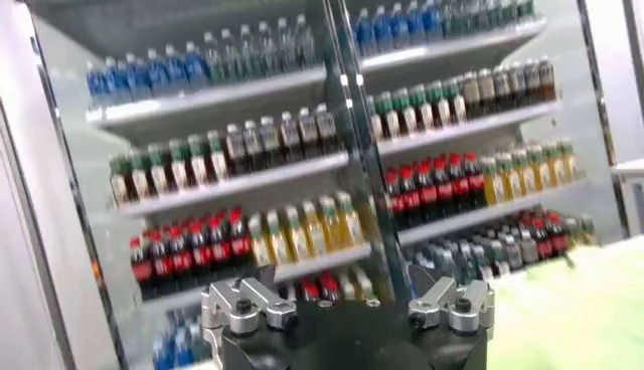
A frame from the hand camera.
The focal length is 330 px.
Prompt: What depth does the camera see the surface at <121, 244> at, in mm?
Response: 1208 millimeters

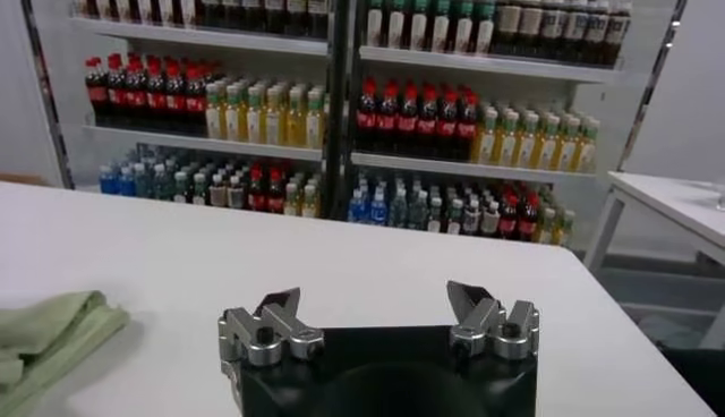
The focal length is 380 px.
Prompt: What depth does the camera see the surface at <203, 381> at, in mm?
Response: 352 millimeters

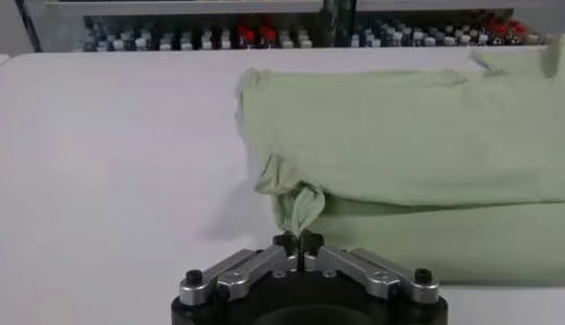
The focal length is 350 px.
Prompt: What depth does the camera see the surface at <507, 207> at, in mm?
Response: 282 millimeters

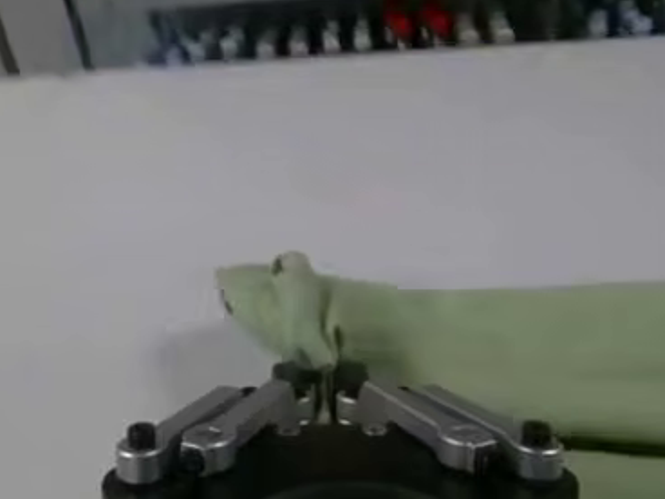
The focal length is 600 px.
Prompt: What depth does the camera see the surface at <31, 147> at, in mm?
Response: 474 millimeters

